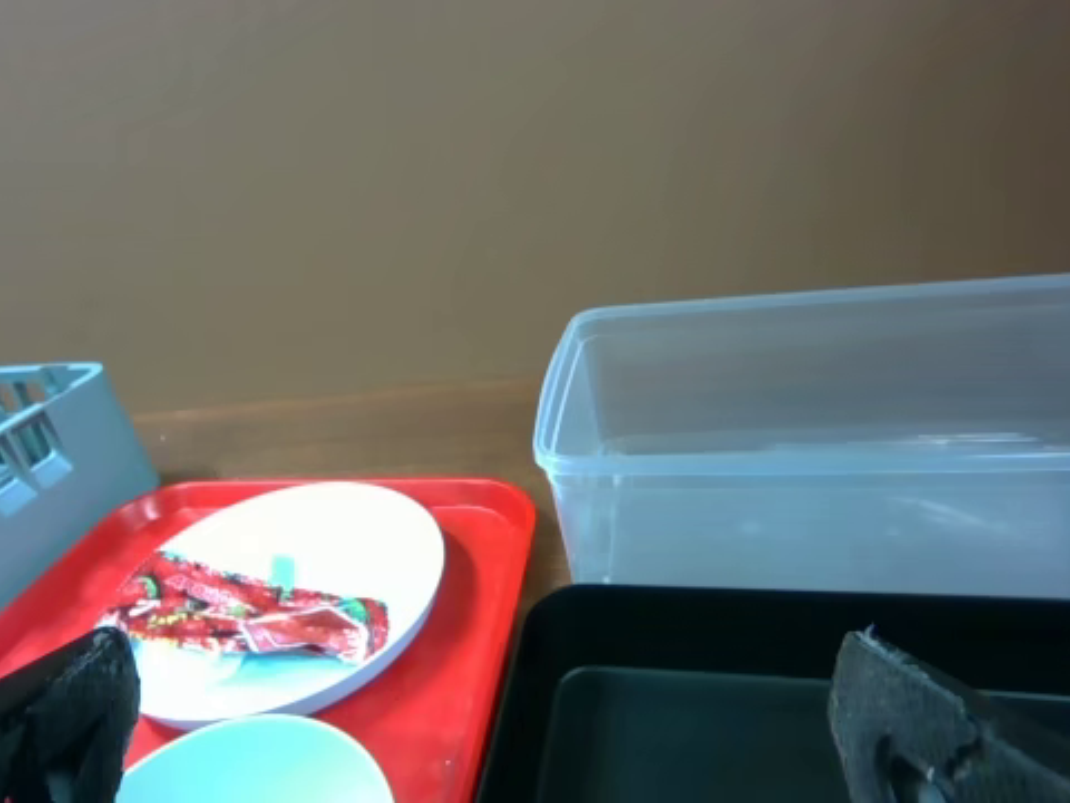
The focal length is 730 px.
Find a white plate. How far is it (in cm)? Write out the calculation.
Pixel: (275, 757)
Opposite edges: (148, 758), (371, 758)
Span in the image = 371 - 148 = 223 px
Actual span ≈ 8.2 cm
Distance from the camera = focal length × actual span / span in the image = 730 × 8.2 / 223 = 26.8 cm
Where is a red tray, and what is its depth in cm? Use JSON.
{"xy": [417, 714], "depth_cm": 31.6}
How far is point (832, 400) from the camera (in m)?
0.43
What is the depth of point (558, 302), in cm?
60.9
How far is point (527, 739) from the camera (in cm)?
28.2
